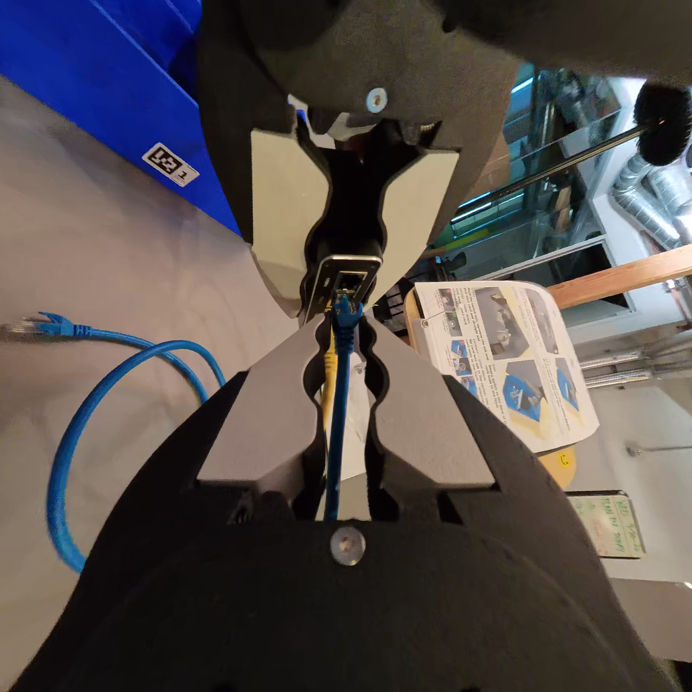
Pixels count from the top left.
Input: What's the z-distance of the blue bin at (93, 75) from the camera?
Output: 209 mm.
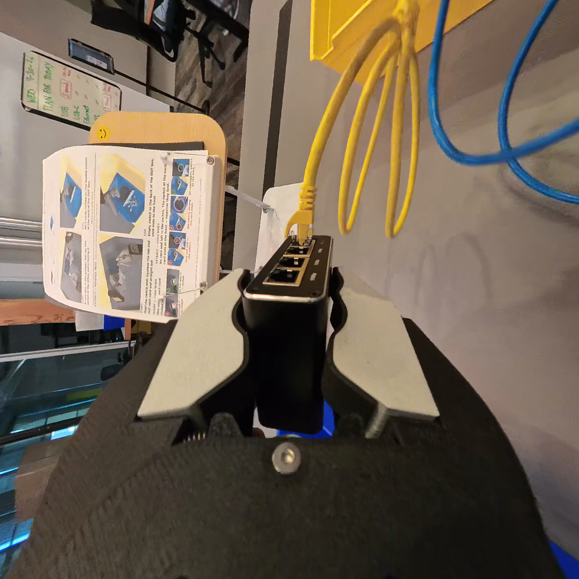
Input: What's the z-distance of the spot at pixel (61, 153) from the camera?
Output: 437 mm.
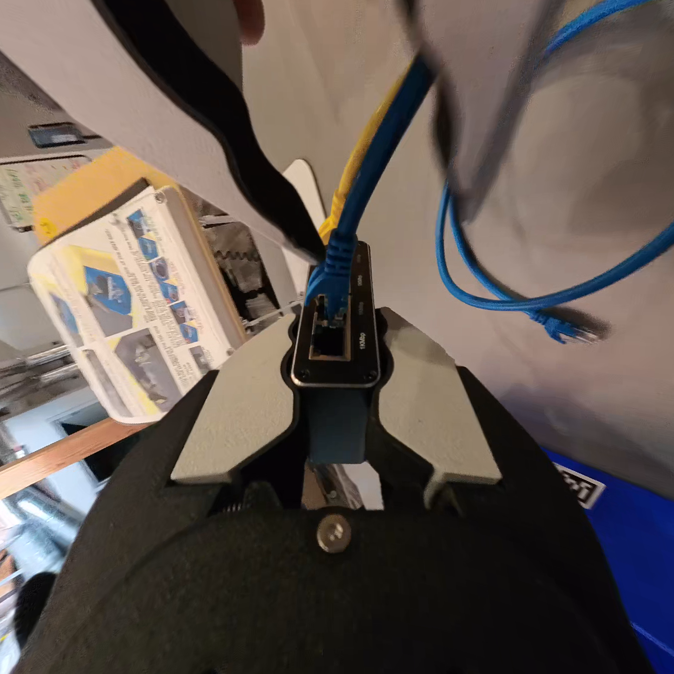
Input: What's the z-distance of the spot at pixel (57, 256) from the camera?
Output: 380 mm.
